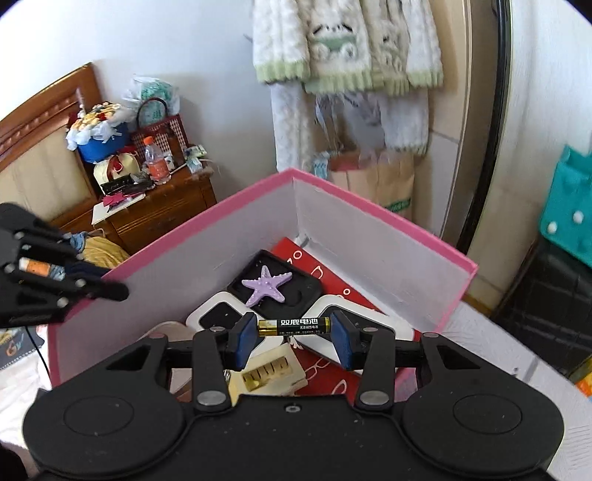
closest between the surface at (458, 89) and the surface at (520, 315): The surface at (520, 315).
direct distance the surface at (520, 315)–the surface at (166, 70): 151.0 cm.
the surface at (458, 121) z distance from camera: 74.3 cm.
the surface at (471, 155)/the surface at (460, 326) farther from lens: The surface at (471, 155).
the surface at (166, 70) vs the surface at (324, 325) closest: The surface at (324, 325).
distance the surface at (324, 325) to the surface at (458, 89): 95.7 cm.
